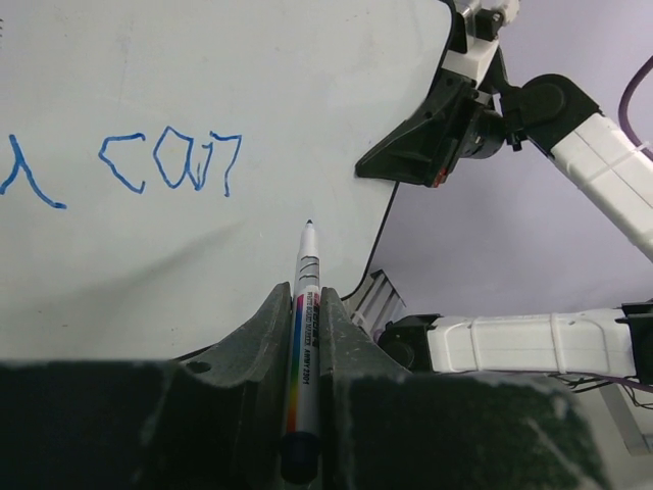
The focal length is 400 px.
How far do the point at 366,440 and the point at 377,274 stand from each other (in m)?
0.765

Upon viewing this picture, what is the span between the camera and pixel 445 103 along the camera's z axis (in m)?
0.337

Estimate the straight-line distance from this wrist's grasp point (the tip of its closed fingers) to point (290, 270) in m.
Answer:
0.210

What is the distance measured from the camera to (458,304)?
77.1 centimetres

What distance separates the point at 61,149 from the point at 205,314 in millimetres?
164

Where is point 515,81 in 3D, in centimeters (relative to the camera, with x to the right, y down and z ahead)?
(28.0, -24.4, 58.0)

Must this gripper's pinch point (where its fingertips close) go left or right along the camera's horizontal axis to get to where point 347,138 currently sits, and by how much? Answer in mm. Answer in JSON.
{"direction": "right", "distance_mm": 23}

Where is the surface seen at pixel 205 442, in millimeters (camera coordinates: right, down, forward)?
(-15, 24, 50)

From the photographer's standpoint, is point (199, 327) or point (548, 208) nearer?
point (199, 327)

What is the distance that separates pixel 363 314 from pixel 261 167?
45.0 centimetres

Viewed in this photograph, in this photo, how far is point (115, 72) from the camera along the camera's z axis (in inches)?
7.41

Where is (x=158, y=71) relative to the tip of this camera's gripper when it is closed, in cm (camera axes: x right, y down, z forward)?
(-7.7, -10.5, 4.8)

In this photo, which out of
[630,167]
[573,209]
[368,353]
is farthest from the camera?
[573,209]

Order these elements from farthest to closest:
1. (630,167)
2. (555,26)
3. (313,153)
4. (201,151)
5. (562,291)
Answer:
1. (562,291)
2. (555,26)
3. (630,167)
4. (313,153)
5. (201,151)

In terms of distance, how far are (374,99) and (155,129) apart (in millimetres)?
171

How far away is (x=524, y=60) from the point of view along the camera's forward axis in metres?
0.572

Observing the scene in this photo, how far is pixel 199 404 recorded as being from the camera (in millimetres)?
44

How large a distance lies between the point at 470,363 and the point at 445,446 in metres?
0.452

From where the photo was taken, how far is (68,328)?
246 mm

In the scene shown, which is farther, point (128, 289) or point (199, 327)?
point (199, 327)

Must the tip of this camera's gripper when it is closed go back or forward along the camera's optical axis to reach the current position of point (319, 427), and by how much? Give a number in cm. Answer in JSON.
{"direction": "back", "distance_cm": 6.6}

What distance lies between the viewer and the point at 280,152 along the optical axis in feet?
0.904

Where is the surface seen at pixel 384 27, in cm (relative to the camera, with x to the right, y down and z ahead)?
(4.1, -15.3, 27.5)

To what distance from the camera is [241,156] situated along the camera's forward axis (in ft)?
0.838

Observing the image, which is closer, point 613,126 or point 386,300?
point 613,126

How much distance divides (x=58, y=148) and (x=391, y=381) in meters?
0.214

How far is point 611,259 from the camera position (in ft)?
2.113
